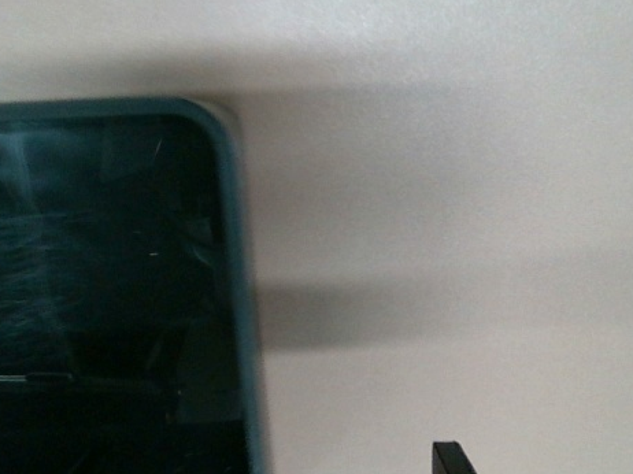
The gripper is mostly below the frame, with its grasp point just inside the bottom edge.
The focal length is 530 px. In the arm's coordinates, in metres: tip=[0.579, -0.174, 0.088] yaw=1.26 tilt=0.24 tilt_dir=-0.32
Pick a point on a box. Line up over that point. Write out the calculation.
Box: pixel (237, 341)
Where the gripper would land: (286, 320)
Gap right in the picture: about -0.023 m
Gap up in the picture: about -0.008 m
Picture right, in the arm's axes = (cos(yaw), sin(yaw)) = (cos(1.26), sin(1.26)) = (0.306, 0.952)
Picture up, in the arm's axes = (-sin(yaw), cos(yaw)) = (-0.952, 0.306)
Move = gap right * picture right + gap up * picture up = -0.023 * (0.306, 0.952) + (-0.008) * (-0.952, 0.306) = (0.001, -0.024) m
New position = tip + move = (0.579, -0.174) + (0.001, -0.024) = (0.580, -0.198) m
Length of the move = sqrt(0.001^2 + (-0.024)^2) = 0.024 m
Lined up before moving (within 0.02 m)? 0.024 >= 0.02, so no
